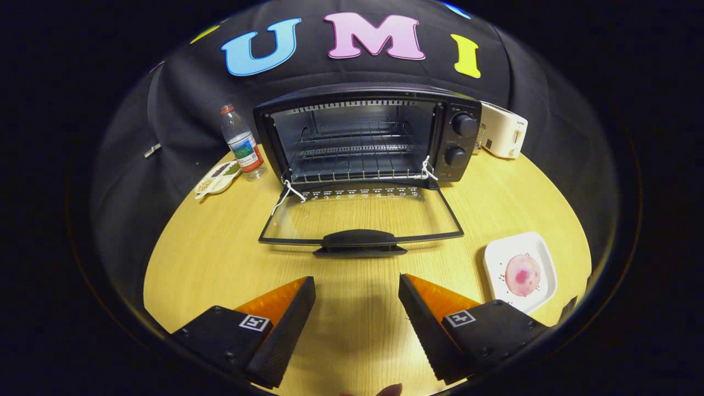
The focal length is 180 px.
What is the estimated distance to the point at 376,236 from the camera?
0.21 metres

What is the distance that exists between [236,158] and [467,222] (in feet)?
1.58

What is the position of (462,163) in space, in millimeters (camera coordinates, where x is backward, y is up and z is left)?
(-263, 81, -180)

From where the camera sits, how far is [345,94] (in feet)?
0.59

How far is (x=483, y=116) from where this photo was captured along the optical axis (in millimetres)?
369

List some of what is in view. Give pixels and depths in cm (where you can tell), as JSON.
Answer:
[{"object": "food", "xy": [522, 275]}, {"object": "white plate", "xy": [544, 258]}, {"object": "tabletop", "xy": [352, 330], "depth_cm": 15.8}, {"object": "toaster oven", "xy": [366, 137]}]

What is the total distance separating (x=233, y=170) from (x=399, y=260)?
0.48 m

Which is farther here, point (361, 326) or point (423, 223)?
point (423, 223)

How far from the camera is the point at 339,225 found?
273 mm

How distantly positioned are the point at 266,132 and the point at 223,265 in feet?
0.84

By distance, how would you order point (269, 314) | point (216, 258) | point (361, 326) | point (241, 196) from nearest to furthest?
point (269, 314) < point (361, 326) < point (216, 258) < point (241, 196)

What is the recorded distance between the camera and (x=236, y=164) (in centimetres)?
43.5

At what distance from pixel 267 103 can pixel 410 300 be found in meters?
0.30

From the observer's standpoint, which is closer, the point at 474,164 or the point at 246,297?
the point at 246,297

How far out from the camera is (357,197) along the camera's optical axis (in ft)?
1.03

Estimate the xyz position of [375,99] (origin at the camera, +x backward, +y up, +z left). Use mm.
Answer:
(-190, 152, -24)

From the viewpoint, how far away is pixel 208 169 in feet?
1.95

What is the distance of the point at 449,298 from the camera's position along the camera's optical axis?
0.09 meters
